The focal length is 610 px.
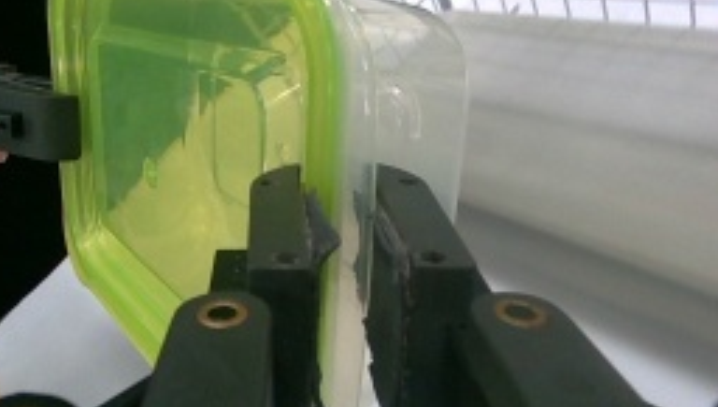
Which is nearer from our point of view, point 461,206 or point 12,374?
point 461,206

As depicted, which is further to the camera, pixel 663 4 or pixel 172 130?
pixel 663 4

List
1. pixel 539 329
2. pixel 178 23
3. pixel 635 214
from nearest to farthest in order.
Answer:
pixel 539 329
pixel 178 23
pixel 635 214

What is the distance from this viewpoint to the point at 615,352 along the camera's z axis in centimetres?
29.1

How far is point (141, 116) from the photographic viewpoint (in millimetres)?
196

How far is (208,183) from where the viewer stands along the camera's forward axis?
185mm

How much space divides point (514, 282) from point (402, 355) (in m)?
0.266

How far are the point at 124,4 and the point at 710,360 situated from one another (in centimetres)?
27.0

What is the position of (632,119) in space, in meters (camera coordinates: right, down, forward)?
(0.148, -0.047, 0.352)

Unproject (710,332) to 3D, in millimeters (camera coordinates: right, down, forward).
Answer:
(148, 55, 281)

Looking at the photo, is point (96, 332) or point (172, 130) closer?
point (172, 130)

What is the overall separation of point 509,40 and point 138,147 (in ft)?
1.013

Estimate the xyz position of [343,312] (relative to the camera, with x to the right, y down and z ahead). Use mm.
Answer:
(-3, 17, 98)

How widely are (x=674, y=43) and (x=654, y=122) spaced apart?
0.061 metres

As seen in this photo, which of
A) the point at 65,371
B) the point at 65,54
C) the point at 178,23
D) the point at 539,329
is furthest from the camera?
the point at 65,371

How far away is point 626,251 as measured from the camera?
0.310 metres

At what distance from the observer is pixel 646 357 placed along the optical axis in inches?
11.22

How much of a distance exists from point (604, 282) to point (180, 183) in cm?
21.7

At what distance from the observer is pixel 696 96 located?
34.4 cm

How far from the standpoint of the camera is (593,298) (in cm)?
31.0

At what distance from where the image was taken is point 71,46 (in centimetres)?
20.3

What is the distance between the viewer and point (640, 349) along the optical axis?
11.33 inches

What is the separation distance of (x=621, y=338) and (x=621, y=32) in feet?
0.657
